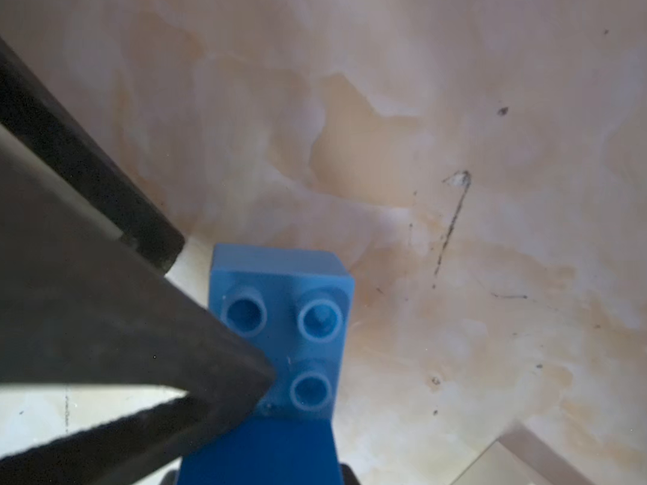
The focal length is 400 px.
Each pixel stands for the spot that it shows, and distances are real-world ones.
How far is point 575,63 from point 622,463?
0.141 m

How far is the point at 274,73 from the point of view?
112 mm

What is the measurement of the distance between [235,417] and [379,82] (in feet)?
0.298

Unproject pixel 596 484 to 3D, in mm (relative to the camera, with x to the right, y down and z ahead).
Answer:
(105, 89, 173)

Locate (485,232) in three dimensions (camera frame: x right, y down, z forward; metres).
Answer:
(0.049, -0.002, 0.137)

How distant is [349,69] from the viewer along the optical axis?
0.117 meters

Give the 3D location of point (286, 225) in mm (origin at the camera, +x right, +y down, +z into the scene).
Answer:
(-12, -5, 122)

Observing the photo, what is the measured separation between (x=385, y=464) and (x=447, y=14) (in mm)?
138

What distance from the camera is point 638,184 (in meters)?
0.144

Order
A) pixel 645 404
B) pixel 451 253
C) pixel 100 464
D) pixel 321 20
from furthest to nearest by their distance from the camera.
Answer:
pixel 645 404
pixel 451 253
pixel 321 20
pixel 100 464

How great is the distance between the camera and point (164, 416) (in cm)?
6.8

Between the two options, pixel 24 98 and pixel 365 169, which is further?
pixel 365 169

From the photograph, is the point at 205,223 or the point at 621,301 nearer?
the point at 205,223

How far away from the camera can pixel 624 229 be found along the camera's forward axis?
5.77 inches

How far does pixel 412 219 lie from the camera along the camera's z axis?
13.1cm

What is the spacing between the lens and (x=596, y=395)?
0.530 ft

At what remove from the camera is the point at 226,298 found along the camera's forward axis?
8.2 cm

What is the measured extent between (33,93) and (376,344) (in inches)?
4.52

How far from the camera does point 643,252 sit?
15.0 centimetres

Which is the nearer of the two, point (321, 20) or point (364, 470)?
point (321, 20)

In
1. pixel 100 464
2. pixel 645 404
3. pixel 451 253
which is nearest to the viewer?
pixel 100 464

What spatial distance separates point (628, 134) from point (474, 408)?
9.4 cm

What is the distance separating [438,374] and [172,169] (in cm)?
10.9
